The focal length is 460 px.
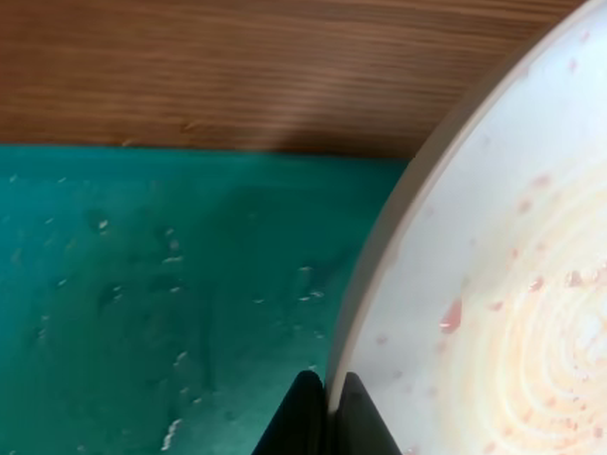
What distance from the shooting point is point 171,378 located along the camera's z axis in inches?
10.15

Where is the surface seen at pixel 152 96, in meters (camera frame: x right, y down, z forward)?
(-0.079, -0.069, 0.245)

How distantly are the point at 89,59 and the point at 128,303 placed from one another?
0.129 metres

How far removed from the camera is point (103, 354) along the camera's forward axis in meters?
0.253

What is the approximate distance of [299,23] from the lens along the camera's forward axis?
9.78 inches

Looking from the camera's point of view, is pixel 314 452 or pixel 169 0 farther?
pixel 169 0

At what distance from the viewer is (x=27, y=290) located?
24.6 centimetres

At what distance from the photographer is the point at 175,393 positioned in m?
0.259

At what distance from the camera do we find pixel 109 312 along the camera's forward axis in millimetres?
251

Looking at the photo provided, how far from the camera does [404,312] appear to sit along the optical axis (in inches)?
3.97

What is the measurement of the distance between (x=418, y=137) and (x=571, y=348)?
16.4cm

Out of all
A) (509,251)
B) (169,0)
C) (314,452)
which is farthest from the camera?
(169,0)

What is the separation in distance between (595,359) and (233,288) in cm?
18.0

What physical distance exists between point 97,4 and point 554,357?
257mm

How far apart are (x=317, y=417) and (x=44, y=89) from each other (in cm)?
23.6

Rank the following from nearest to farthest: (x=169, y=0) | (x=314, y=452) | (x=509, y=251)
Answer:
(x=314, y=452) < (x=509, y=251) < (x=169, y=0)

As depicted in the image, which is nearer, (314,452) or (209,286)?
(314,452)

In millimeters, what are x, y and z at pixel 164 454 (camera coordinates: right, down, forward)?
(-79, 129, 261)

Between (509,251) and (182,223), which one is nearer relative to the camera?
(509,251)

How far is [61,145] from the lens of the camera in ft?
0.795

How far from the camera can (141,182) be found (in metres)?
0.247

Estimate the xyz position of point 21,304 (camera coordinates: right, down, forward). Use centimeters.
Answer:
(-14.7, 4.1, 24.6)

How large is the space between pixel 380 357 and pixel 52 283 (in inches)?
8.21
